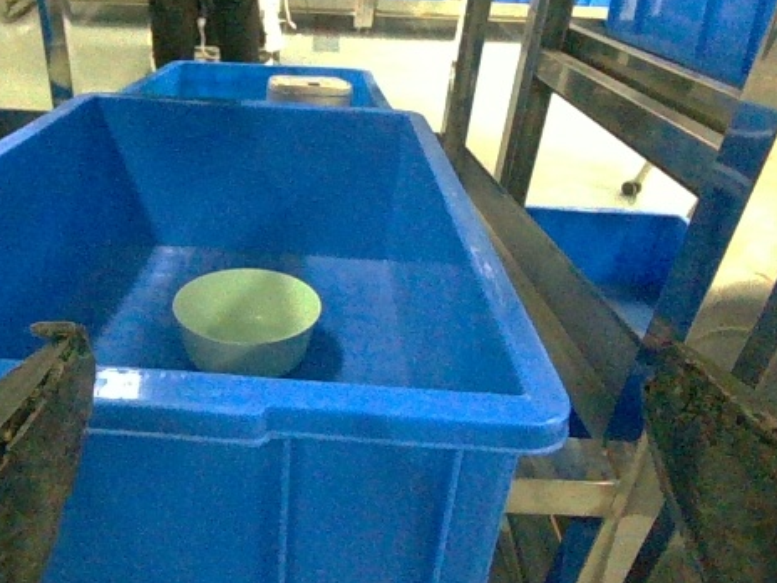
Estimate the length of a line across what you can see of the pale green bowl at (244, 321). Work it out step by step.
Actual size: about 11.1 cm
Opposite edges: (177, 315), (312, 327)
Size in the image = sqrt((312 - 177)^2 + (327 - 315)^2) = 136 px
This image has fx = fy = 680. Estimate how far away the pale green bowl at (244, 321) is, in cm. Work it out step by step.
Depth = focal length * actual size / size in the image = 680 * 11.1 / 136 = 55.5 cm
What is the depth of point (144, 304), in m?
0.633
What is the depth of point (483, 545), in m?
0.295
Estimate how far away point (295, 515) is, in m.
0.284
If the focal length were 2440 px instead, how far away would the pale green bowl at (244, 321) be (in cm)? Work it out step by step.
Depth = focal length * actual size / size in the image = 2440 * 11.1 / 136 = 199.1 cm
